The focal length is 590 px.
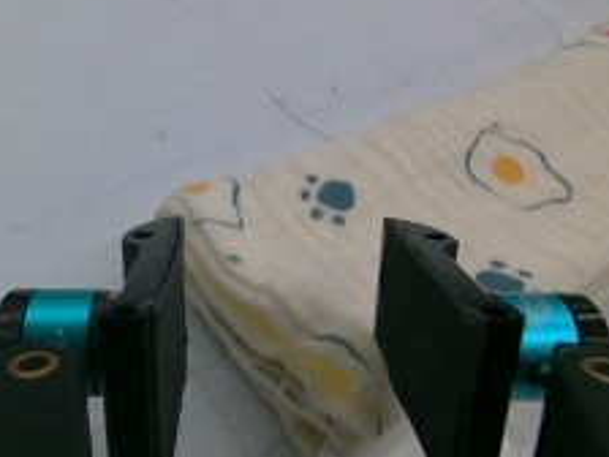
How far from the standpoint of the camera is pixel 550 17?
281 millimetres

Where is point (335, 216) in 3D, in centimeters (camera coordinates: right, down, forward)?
(0.7, -0.3, 15.0)

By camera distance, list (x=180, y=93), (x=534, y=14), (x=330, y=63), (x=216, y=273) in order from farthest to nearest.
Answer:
1. (x=534, y=14)
2. (x=330, y=63)
3. (x=180, y=93)
4. (x=216, y=273)

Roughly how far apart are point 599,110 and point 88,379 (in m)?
0.186

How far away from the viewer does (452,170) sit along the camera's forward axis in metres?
0.169

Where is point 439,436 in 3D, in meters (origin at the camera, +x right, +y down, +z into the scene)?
(0.018, 0.028, 0.081)

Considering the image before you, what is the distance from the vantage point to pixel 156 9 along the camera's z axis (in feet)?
0.700

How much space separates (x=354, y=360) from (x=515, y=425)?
6.6cm

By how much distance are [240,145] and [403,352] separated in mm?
107

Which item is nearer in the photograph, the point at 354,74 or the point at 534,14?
the point at 354,74

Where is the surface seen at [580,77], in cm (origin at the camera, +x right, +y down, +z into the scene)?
(9.0, -5.0, 21.0)

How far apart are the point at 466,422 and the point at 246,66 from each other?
159 millimetres

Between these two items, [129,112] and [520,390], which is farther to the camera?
[129,112]

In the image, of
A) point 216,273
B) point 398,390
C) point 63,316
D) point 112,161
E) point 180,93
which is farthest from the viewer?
point 180,93

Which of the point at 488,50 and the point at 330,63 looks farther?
the point at 488,50

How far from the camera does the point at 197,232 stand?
0.438 feet

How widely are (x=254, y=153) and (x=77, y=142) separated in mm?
53

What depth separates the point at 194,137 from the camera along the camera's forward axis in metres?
0.181

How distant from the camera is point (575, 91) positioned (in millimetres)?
205

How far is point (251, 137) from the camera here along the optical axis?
187mm

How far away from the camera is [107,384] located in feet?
0.231

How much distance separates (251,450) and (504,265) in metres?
0.073

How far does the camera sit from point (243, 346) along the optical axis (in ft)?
0.429
